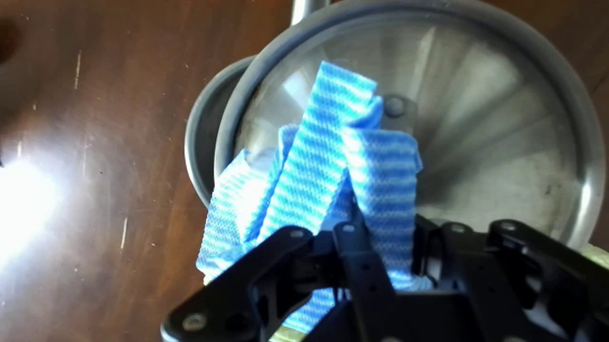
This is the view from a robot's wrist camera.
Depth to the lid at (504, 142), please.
About 7.0 in
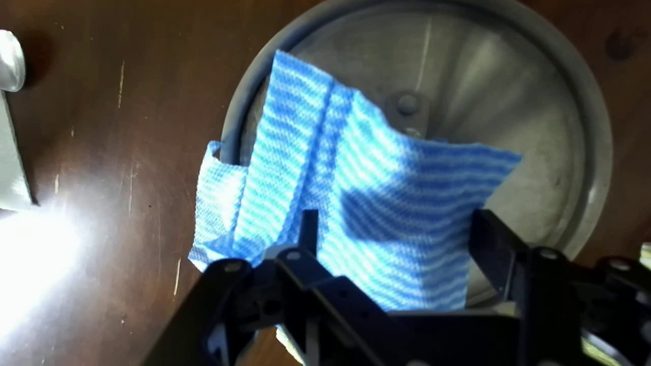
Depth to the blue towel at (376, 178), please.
About 6.1 in
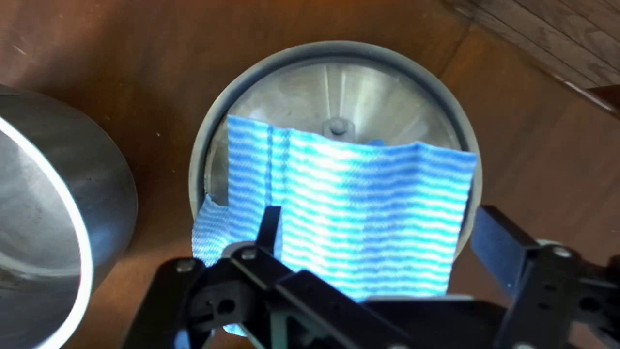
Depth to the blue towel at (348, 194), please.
About 6.9 in
